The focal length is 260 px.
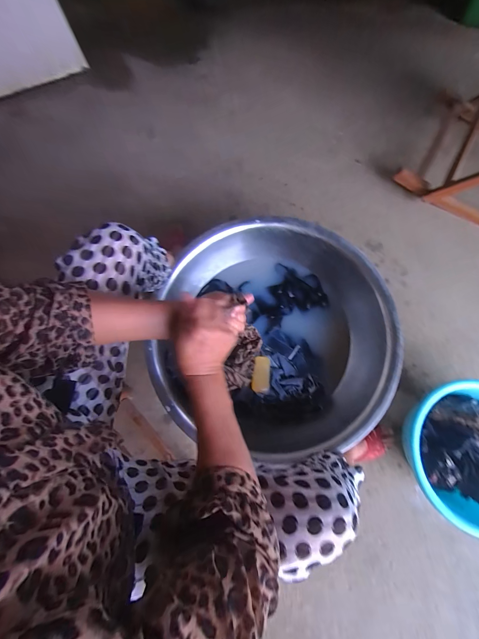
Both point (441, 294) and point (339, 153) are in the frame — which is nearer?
point (441, 294)

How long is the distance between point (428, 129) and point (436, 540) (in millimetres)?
1600

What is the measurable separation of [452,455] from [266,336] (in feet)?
1.874

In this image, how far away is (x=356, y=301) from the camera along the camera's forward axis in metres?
0.766

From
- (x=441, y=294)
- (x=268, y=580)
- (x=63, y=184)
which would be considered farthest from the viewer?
(x=63, y=184)

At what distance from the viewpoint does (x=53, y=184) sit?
1.157 metres

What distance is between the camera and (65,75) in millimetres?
1195

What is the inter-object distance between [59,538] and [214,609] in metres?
0.132

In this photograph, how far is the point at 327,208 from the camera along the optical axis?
3.348ft

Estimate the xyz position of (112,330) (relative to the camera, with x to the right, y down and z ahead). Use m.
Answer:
(-0.181, 0.014, 0.377)

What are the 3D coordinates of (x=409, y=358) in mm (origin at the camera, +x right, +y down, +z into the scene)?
(560, 125, 837)

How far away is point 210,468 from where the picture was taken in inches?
12.21

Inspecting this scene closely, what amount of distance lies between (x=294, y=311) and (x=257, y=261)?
203mm

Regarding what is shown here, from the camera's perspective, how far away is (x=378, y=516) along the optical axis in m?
0.740

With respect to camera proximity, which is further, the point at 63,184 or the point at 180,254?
the point at 63,184

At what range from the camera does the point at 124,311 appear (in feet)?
1.230

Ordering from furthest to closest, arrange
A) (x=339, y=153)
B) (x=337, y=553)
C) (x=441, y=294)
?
(x=339, y=153)
(x=441, y=294)
(x=337, y=553)

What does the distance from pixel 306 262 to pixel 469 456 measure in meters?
0.680

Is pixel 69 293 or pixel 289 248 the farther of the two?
pixel 289 248

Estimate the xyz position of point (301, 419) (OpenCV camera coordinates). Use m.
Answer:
(0.176, 0.277, 0.722)

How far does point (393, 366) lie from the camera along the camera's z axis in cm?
64.1

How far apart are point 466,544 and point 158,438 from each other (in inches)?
35.63

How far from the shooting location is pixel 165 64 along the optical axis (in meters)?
1.186
